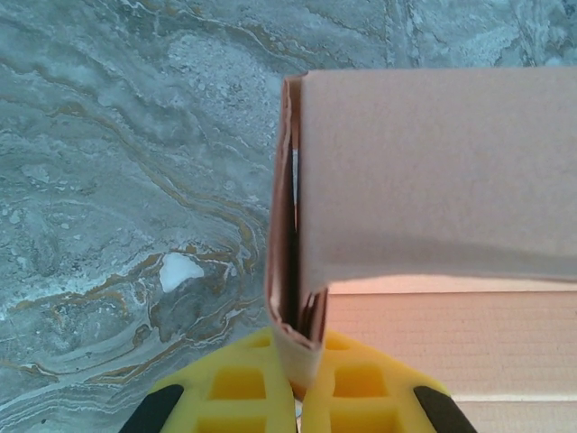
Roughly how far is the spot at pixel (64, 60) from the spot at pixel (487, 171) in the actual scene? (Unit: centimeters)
18.8
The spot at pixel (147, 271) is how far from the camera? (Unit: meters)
0.171
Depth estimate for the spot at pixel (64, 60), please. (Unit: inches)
6.5
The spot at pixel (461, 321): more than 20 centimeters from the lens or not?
no
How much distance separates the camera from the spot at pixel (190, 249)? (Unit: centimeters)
18.3
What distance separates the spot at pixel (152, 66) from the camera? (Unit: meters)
0.186
